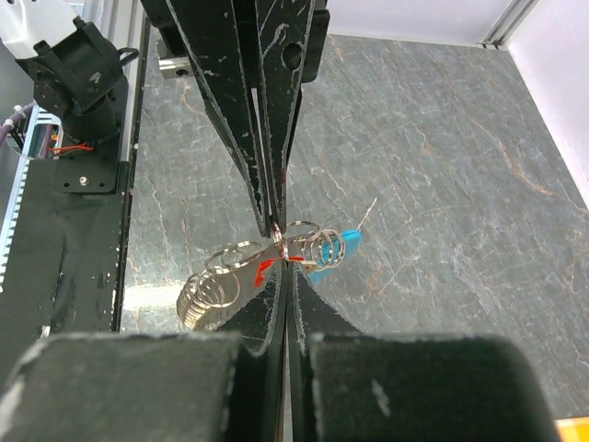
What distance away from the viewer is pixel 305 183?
509 mm

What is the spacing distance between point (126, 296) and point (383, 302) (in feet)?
1.00

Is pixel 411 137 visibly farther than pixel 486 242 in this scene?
Yes

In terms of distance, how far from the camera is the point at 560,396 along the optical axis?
440 millimetres

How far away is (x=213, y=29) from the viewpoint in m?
0.12

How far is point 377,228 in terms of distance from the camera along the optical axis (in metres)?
0.50

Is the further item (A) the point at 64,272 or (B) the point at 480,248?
(B) the point at 480,248

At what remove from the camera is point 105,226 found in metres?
0.43

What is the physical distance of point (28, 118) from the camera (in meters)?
0.48

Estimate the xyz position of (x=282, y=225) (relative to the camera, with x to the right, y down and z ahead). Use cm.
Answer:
(-0.5, 0.2, 16.8)

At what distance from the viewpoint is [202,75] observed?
126mm

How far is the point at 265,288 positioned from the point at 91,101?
36.9 cm

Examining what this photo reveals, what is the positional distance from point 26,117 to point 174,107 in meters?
0.19

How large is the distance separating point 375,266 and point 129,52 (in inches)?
18.96

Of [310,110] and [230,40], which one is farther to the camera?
[310,110]

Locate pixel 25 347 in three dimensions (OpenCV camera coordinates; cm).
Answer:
(-27.0, 12.7, 36.0)

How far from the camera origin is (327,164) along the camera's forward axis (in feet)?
1.74

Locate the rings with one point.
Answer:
(226, 262)
